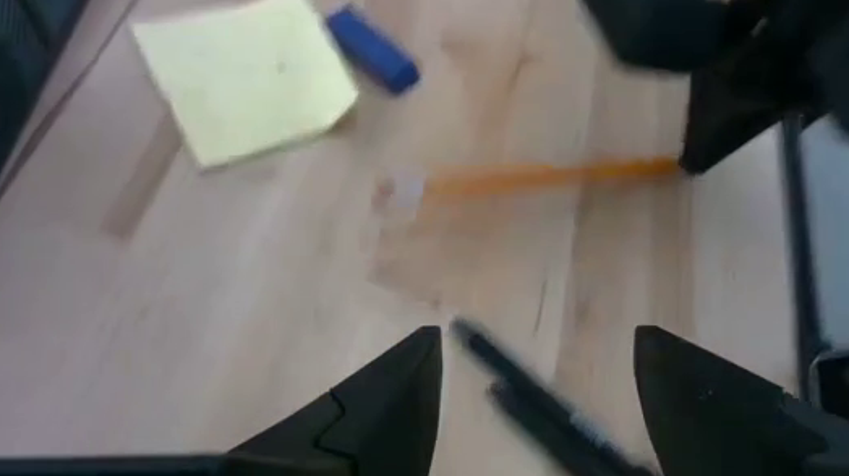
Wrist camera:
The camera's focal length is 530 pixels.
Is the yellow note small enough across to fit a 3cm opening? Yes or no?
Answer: no
